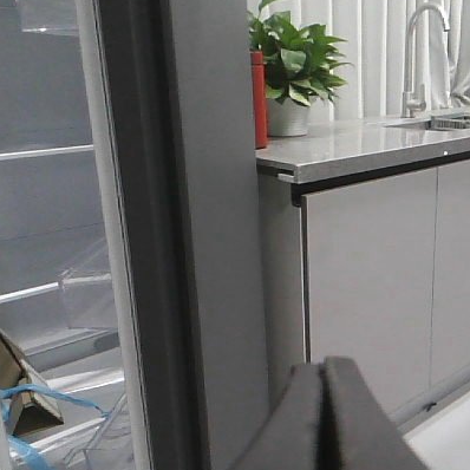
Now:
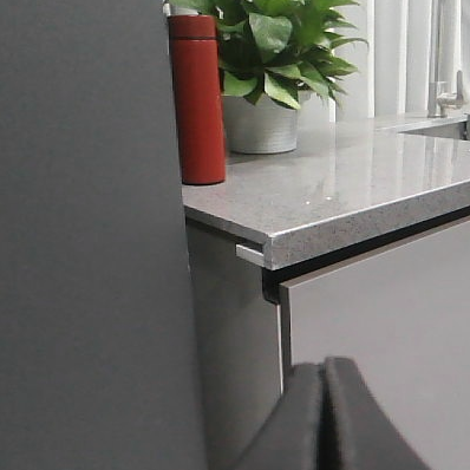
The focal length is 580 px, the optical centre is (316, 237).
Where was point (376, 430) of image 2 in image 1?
on the gripper
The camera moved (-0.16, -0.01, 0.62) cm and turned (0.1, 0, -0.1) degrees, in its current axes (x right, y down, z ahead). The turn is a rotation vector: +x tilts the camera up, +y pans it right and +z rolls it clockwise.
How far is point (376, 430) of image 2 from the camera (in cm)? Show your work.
In image 1: it moves with the camera, so can't triangulate
Depth by eye ≈ 8.5 cm
